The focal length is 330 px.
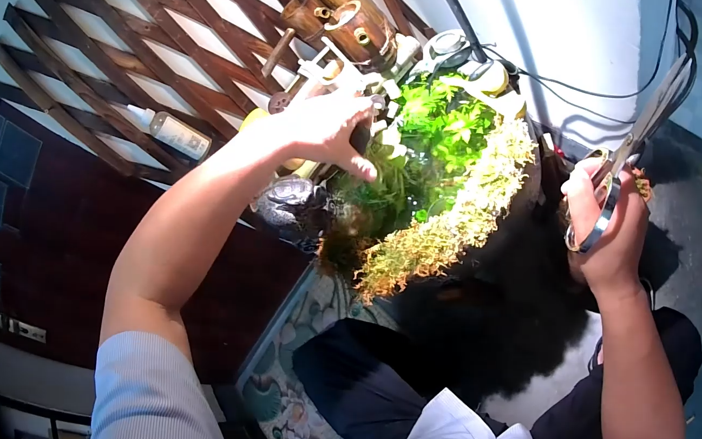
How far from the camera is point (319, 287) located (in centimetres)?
120.1

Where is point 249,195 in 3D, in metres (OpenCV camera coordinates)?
(-0.095, -0.021, 0.301)

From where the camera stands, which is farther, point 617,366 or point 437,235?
point 437,235

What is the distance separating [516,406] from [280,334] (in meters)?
0.916

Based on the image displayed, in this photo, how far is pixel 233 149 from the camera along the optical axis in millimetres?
297

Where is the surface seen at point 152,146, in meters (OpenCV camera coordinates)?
(-0.359, -0.124, 0.505)

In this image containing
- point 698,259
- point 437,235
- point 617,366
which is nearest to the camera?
point 617,366

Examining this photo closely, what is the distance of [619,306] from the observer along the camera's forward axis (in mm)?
202

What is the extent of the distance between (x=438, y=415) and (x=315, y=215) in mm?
384

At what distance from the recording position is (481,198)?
1.196ft

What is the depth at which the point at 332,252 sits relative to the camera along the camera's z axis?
47.3cm

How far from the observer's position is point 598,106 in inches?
18.57

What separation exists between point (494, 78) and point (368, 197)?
25.0cm

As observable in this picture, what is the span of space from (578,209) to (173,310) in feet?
1.191

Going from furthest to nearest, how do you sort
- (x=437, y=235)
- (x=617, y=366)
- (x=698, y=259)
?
(x=698, y=259) → (x=437, y=235) → (x=617, y=366)

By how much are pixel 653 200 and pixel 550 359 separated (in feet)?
1.623

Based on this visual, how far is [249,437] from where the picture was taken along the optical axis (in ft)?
3.822

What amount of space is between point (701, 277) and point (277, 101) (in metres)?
1.019

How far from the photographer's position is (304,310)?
122.2 centimetres

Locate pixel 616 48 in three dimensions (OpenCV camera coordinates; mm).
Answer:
(373, -257, 322)

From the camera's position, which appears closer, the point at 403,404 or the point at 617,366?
the point at 617,366

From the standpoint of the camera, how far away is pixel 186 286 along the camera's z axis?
26.9 centimetres

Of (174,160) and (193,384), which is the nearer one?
(193,384)
